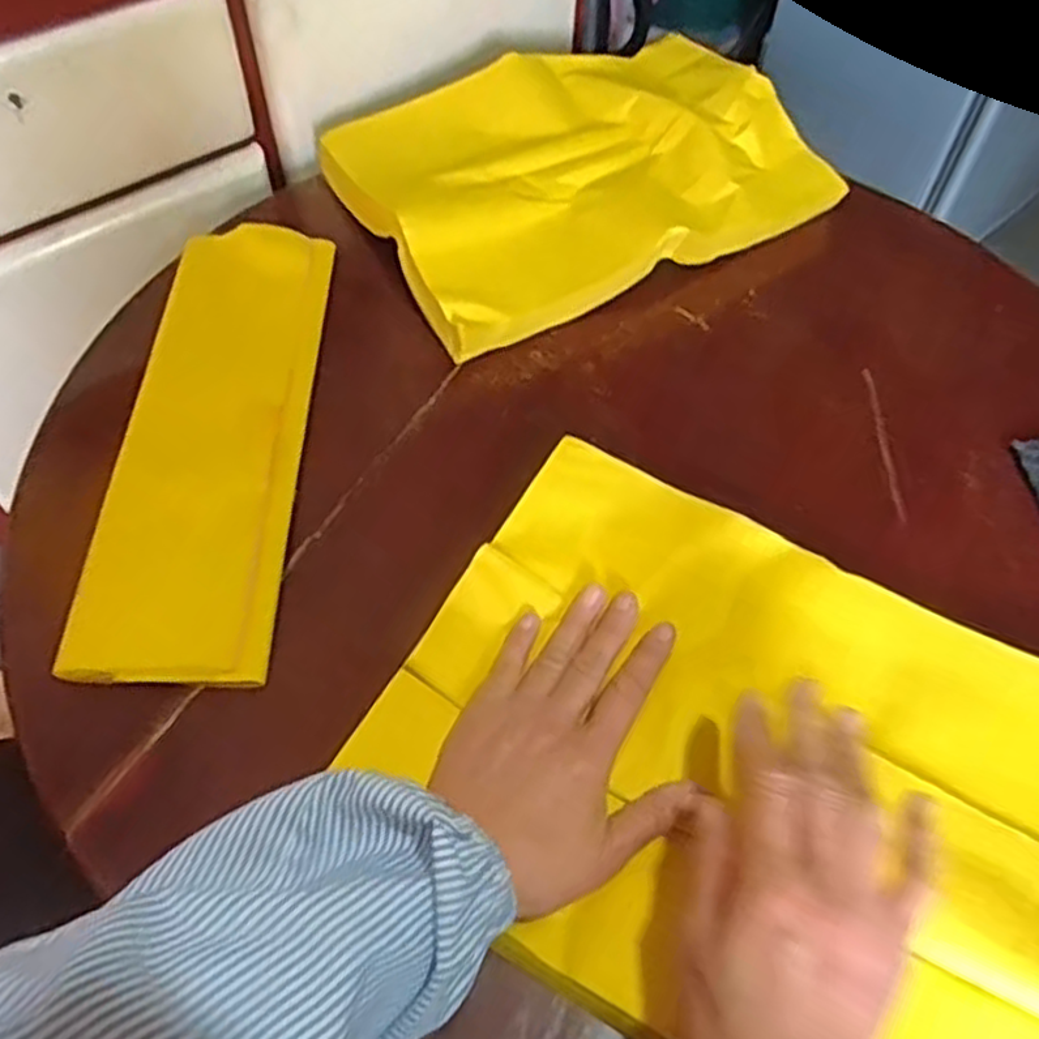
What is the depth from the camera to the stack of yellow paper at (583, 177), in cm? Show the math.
Edge pixels: (377, 237), (767, 80)
Physical size parallel to the image plane ~ 34.0 cm
Apparent size = sqrt((767 - 377)**2 + (237 - 80)**2) = 420 px
Focal length ~ 890 px
Distance = focal length * physical size / apparent size = 890 * 34.0 / 420 = 72.0 cm
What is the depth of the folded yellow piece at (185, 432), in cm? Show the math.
Edge pixels: (239, 224), (163, 682)
Physical size parallel to the image plane ~ 30.1 cm
Apparent size = sqrt((239 - 163)**2 + (682 - 224)**2) = 464 px
Distance = focal length * physical size / apparent size = 890 * 30.1 / 464 = 57.7 cm
